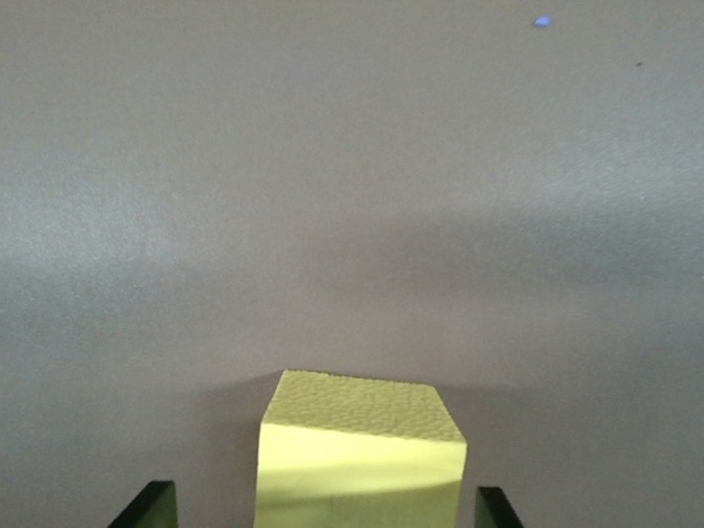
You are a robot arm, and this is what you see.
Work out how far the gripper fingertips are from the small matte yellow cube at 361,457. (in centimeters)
3.2 cm.
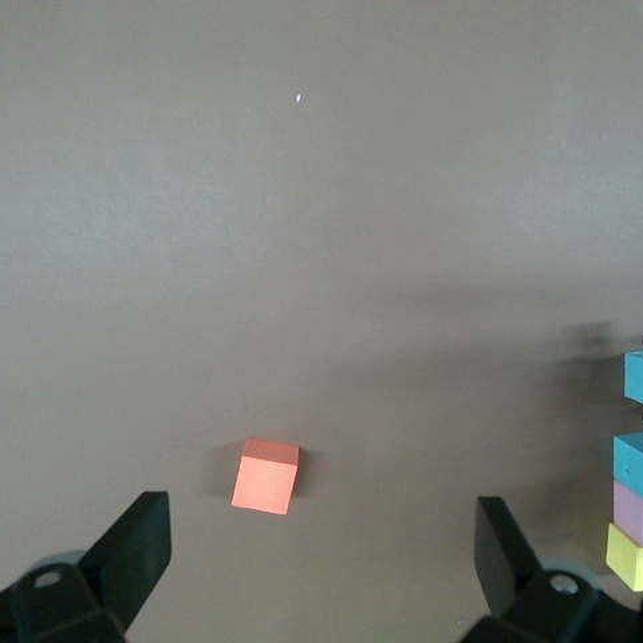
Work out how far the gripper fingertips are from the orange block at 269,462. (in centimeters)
42.6 cm.
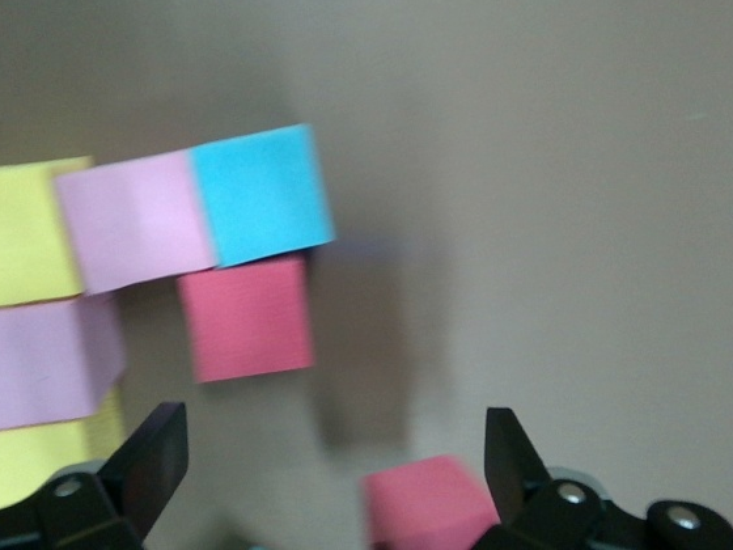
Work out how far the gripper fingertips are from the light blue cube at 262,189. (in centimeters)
13.0 cm.
